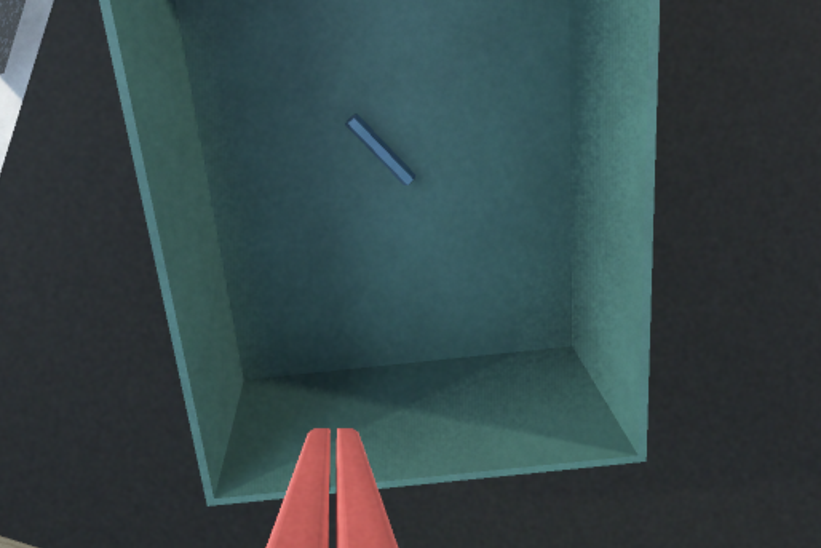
Sideways and up-down adjustment to point the claw at the bin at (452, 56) (mm)? Format: JSON Positive means right and up. -> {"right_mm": 55, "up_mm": 36}
In the gripper frame, how far must I translate up or down so I'm aligned with the point at (464, 483) (mm)? Format: JSON Use signs: + is up. -> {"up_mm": -214}
How far forward, along the gripper's axis, is the bin from the tips of the jaws (mm)? Format: JSON -> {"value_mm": 223}
Tell me whether the jaws would still fall short of the driver bit once pushed 500 millimetres along their axis. Format: JSON -> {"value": false}
Tell me whether the point at (550, 317) is left or right of the end effector. Format: JSON -> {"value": "right"}
How far back from the lens is the point at (464, 483) (mm)? Format: JSON -> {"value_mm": 391}
